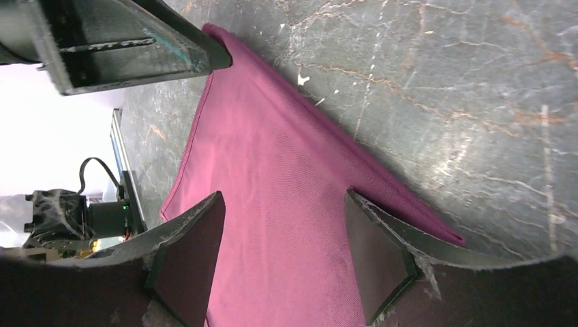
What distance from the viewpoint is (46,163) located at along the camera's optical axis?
71.6cm

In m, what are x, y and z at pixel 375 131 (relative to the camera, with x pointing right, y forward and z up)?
(0.043, 0.144, 0.016)

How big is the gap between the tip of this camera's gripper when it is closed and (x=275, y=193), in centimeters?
5.6

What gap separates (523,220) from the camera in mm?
99

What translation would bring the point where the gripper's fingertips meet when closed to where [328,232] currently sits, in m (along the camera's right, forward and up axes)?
(0.025, 0.018, -0.022)

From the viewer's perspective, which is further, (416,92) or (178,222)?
(416,92)

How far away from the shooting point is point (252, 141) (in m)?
0.23

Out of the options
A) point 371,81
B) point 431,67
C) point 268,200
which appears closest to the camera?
point 431,67

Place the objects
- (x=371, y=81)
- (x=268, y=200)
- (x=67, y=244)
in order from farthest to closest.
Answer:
(x=67, y=244)
(x=268, y=200)
(x=371, y=81)

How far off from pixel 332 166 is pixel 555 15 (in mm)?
104

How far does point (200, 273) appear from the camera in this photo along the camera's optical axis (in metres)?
0.11

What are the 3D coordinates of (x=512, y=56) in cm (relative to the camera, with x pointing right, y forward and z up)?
(7.8, 10.1, 3.8)

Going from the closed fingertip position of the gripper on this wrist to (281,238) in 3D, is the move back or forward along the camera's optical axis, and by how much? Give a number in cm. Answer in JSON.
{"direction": "forward", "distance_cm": 5.1}

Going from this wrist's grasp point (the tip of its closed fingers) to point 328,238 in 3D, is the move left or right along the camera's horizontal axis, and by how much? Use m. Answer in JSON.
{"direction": "right", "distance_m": 0.025}

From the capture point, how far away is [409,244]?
0.268ft

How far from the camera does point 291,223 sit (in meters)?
0.19

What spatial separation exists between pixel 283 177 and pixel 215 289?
0.491 feet

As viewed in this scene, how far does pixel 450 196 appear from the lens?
0.383 feet

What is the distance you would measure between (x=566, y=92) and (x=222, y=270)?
0.842 ft

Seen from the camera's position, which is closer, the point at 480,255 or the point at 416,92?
the point at 480,255

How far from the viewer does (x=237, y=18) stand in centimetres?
24.8

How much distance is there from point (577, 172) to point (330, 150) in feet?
0.32

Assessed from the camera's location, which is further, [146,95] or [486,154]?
[146,95]

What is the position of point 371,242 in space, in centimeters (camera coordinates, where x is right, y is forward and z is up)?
(3.0, 10.5, -2.8)

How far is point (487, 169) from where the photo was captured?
0.11 m

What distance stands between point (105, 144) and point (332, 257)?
0.78m

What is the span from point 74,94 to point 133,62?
0.123 feet
